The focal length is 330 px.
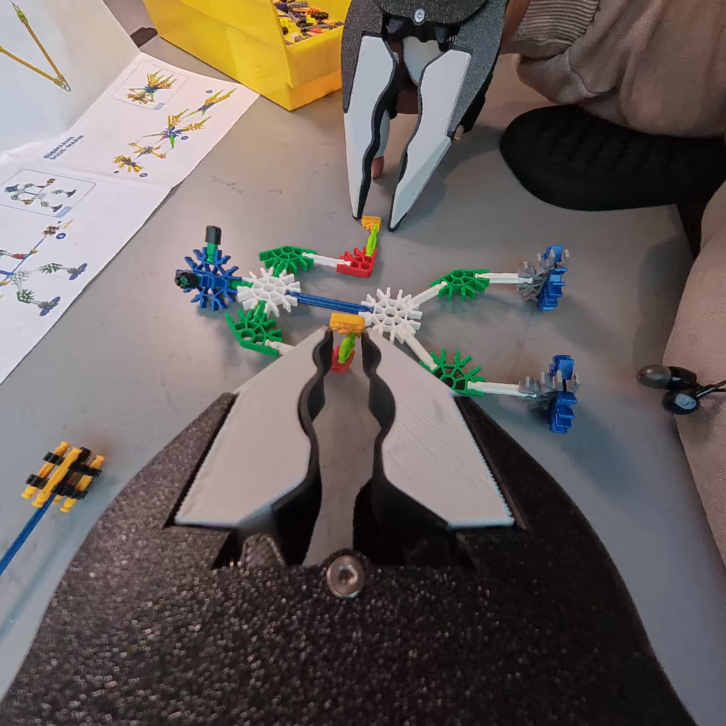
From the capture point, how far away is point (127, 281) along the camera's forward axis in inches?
8.69

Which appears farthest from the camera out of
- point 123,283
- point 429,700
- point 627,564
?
point 123,283

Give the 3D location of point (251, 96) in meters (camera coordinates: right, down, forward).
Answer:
(-0.119, -0.281, 0.349)

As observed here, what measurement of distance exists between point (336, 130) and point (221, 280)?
22.1cm

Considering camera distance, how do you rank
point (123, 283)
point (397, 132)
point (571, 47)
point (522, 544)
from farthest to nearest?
point (397, 132)
point (571, 47)
point (123, 283)
point (522, 544)

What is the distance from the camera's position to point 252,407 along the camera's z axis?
91 millimetres

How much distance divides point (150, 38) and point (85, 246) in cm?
38.1

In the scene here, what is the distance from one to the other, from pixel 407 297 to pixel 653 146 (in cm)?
25.2

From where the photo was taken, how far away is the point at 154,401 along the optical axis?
0.179 metres

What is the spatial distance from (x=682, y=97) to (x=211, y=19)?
413 millimetres

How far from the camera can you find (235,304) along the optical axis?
211mm

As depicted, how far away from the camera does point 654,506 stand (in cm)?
16.1

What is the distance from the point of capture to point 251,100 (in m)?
0.344

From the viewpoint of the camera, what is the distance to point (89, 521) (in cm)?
14.8

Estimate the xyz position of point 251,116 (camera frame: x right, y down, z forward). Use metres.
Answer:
(-0.113, -0.246, 0.330)

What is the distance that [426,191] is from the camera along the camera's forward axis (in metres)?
0.276

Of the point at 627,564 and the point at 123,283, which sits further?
the point at 123,283

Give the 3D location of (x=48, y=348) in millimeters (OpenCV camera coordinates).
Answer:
(-191, -9, 193)

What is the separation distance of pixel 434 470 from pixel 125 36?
1.725ft

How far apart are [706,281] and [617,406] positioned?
0.084 m

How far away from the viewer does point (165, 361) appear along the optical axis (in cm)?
19.1

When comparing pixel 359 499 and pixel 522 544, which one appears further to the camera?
pixel 359 499

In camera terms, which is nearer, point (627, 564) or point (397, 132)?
point (627, 564)
